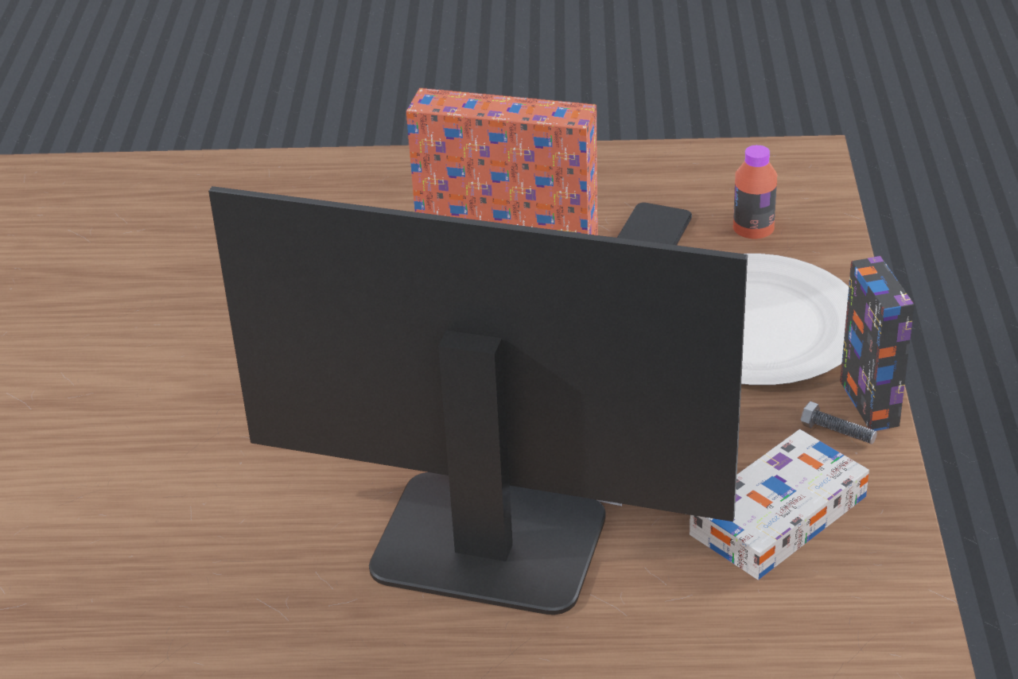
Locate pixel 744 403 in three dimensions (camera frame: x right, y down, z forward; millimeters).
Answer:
(267, 72, 2060)

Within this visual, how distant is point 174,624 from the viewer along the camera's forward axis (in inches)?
71.75

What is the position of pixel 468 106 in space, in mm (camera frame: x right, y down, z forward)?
(-46, -260, 2027)

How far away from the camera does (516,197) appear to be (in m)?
2.06

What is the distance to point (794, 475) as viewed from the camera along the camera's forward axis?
6.244ft

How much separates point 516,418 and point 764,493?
291 millimetres

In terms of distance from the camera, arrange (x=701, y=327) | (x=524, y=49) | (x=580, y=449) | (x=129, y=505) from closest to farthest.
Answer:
1. (x=701, y=327)
2. (x=580, y=449)
3. (x=129, y=505)
4. (x=524, y=49)

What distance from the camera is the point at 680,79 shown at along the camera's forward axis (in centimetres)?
402.1

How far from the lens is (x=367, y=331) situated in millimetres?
1758

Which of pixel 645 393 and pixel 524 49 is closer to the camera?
pixel 645 393

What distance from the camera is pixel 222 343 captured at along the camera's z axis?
2.19 m

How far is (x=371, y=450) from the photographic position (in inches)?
73.05

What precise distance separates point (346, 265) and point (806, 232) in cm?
81.1

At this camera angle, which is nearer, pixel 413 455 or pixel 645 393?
pixel 645 393

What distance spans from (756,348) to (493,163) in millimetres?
383

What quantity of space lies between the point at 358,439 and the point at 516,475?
0.17m

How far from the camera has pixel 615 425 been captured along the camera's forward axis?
1.74 metres

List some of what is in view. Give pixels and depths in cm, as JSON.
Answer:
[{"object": "bolt", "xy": [835, 424], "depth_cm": 199.9}, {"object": "bottle", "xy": [755, 195], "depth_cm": 227.6}]
